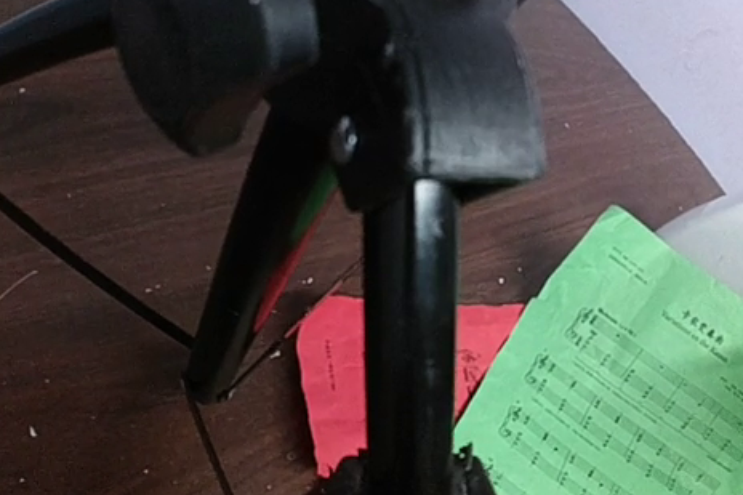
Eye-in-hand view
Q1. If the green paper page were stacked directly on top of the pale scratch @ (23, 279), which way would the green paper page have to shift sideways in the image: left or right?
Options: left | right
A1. left

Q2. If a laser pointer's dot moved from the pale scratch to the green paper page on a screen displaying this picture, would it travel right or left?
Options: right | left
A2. right

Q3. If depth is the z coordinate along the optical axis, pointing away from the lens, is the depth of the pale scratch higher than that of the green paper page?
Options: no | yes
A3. no

